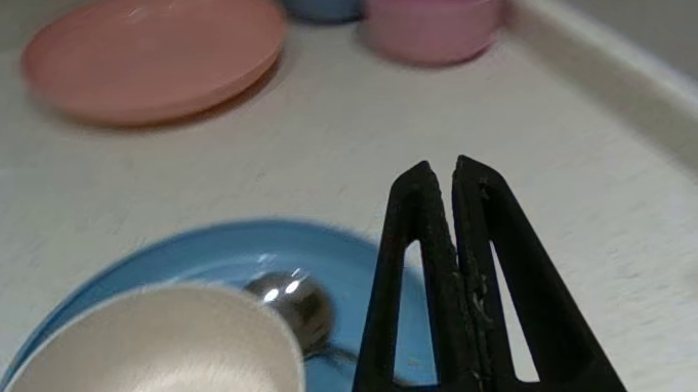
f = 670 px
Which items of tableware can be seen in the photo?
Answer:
Plates, a spoon, a bowl and cups or similar containers
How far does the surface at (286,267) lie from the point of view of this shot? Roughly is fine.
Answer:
371 millimetres or so.
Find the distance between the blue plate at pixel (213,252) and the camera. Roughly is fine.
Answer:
Around 375 millimetres.
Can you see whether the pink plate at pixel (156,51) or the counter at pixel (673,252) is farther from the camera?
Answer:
That's the pink plate.
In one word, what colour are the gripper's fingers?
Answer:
Black
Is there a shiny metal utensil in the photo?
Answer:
Yes, a shiny metal spoon is in view.
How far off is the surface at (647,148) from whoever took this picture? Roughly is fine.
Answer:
474 millimetres from the camera.
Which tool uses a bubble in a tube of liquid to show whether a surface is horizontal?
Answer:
A spirit level
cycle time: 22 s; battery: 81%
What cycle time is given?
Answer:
22 s
